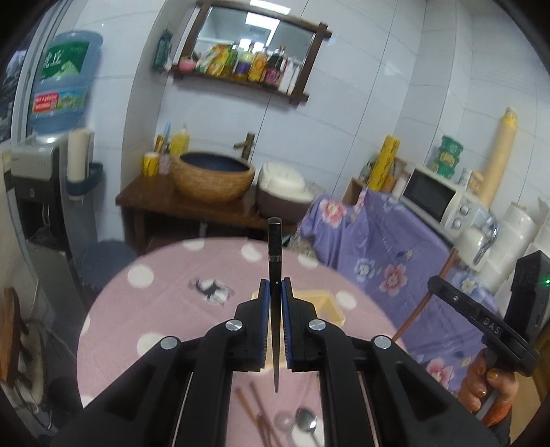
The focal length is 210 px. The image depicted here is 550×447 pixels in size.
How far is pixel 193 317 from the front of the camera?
1.262 feet

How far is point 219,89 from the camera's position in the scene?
905 mm

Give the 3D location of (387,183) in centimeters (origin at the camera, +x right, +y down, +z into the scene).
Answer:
(68.7, -29.1, 114.3)

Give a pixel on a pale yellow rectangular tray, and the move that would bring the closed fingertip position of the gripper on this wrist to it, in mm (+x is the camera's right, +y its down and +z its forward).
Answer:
[330,306], offset (93, 92, 200)

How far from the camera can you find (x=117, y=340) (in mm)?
269

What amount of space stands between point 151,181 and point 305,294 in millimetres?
889

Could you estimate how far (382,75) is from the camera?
3.176 ft

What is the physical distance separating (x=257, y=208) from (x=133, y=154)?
635mm

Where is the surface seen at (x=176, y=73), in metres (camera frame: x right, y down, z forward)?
(-0.503, -0.800, 0.760)

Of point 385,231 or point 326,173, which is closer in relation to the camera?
point 385,231

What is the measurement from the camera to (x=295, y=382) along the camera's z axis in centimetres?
32.4

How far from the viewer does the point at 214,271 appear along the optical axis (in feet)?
1.707

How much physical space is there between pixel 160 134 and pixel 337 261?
113.6cm

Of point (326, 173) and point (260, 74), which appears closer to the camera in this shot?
point (260, 74)

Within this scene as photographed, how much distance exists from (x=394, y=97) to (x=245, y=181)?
1196mm

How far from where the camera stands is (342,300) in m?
0.570

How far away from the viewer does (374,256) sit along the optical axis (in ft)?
3.323

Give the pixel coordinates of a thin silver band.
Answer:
[275, 259]

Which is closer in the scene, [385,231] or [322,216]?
[322,216]
